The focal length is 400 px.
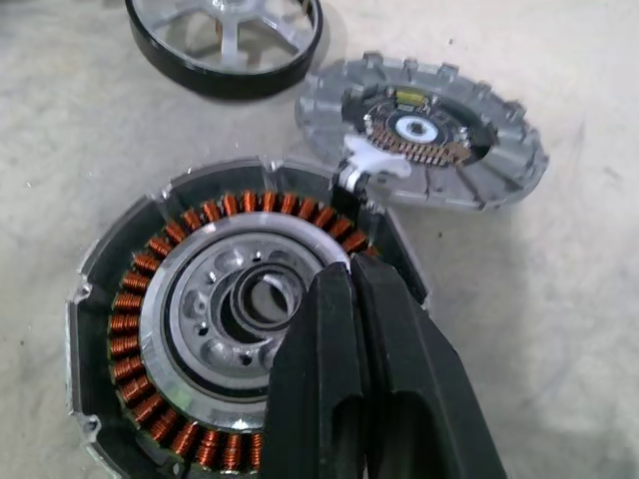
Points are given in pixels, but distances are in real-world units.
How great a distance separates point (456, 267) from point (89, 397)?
114 mm

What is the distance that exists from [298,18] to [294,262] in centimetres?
13.6

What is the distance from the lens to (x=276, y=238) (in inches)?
4.54

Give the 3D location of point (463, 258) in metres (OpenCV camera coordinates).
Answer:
(0.050, 0.006, 0.133)

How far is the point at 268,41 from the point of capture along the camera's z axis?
18.0 cm

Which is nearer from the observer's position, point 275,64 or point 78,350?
point 78,350

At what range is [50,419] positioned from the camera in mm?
109

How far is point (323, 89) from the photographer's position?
15.7cm

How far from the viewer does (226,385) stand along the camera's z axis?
98 mm

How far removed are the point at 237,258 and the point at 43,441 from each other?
0.236ft

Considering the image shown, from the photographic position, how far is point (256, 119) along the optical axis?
164 mm

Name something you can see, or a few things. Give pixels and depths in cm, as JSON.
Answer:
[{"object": "rotor", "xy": [225, 39], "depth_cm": 17.5}, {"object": "lid", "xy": [425, 129], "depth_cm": 15.4}]

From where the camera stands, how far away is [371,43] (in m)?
0.190

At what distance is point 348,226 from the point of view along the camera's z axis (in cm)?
12.0

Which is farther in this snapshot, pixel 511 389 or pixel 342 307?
pixel 511 389

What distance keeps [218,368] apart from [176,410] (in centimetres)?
1.4

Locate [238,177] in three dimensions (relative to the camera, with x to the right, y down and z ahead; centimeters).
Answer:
(-2.5, -2.1, 12.9)

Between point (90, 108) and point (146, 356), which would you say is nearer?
point (146, 356)
